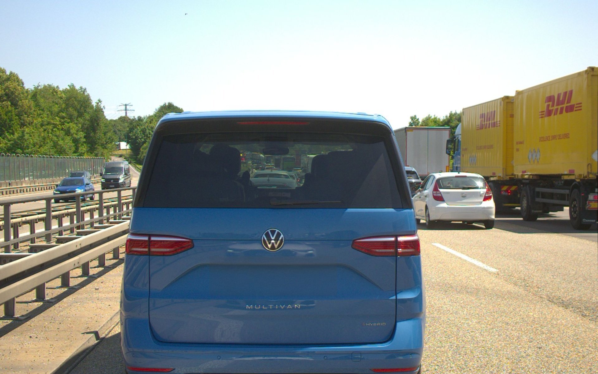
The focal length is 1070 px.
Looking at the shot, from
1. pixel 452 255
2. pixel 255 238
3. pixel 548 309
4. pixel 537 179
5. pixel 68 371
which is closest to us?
pixel 255 238

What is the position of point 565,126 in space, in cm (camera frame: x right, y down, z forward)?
(727, -154, 2889)

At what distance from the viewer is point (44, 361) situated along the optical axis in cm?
796

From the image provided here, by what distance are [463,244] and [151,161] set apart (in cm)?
1578

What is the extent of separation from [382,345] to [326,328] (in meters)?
0.34

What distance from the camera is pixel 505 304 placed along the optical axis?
39.5 feet

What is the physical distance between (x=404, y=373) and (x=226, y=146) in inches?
65.1

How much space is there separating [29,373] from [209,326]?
6.53 feet

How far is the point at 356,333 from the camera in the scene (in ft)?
20.2

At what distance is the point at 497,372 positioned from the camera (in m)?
8.05

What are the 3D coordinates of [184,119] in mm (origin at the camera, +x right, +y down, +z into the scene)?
(-735, -411, 6953)

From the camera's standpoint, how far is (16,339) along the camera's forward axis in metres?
8.84

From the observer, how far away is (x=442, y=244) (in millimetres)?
21468

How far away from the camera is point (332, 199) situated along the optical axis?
20.8 ft

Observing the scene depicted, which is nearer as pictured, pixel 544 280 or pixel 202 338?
pixel 202 338

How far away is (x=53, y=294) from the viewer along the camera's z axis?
1133 cm

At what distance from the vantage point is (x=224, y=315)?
6.12m

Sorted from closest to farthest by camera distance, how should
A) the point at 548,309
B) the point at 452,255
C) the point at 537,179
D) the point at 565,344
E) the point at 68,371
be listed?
the point at 68,371 < the point at 565,344 < the point at 548,309 < the point at 452,255 < the point at 537,179

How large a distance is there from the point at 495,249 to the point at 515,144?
602 inches

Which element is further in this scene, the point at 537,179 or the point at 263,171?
the point at 537,179

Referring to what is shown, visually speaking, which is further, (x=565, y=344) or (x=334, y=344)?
(x=565, y=344)

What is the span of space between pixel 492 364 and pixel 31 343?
12.2 ft

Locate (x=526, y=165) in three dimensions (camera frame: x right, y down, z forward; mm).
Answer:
(7168, -563, 33346)
